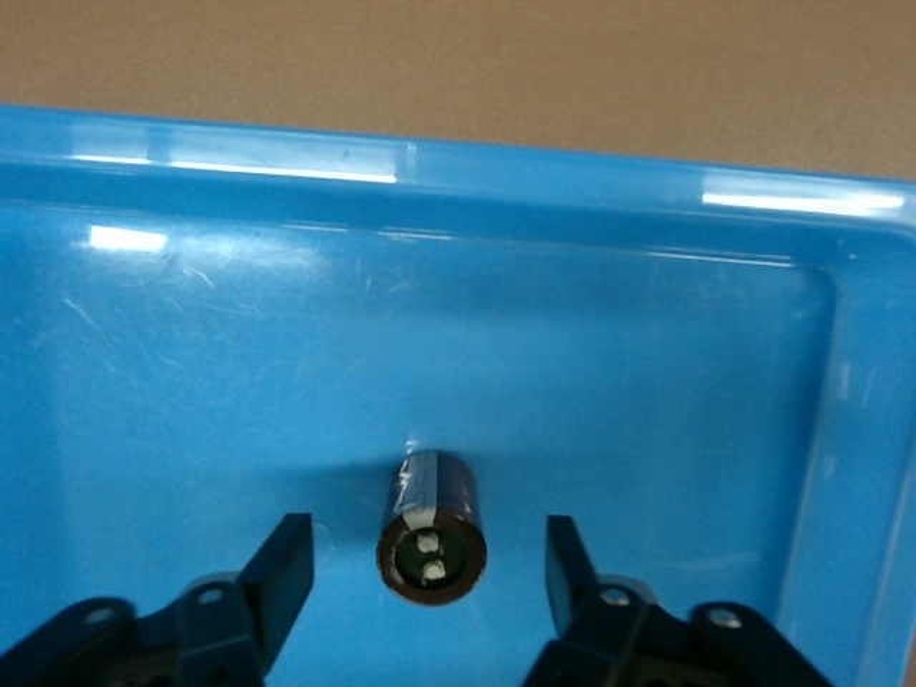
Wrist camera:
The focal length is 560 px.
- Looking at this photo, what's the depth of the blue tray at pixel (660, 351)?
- 18.4 centimetres.
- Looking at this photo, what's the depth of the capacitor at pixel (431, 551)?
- 14.7 centimetres.
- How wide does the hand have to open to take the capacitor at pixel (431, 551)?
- I'd estimate 2.6 centimetres.
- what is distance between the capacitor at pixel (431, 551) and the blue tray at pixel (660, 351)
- About 9.8 centimetres, straight-line.
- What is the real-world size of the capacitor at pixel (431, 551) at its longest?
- 4.8 centimetres.
